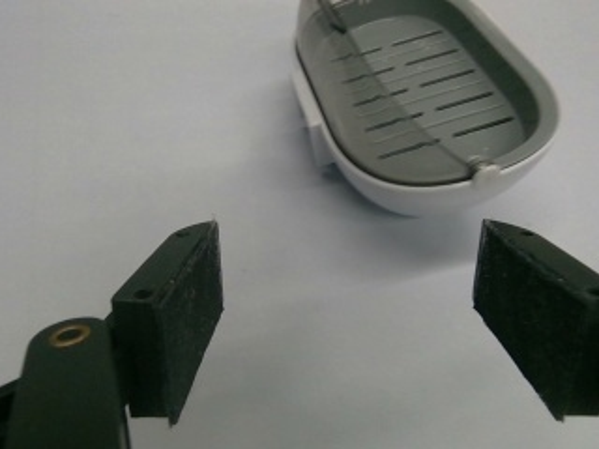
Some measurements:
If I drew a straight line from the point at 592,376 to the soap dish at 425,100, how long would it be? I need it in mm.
approximately 134 millimeters
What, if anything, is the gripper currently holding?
Nothing.
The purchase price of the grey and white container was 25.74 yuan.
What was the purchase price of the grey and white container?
The purchase price of the container was 25.74 yuan.
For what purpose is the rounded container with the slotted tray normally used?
It is normally used to hold a bar of soap while allowing water to drain away.
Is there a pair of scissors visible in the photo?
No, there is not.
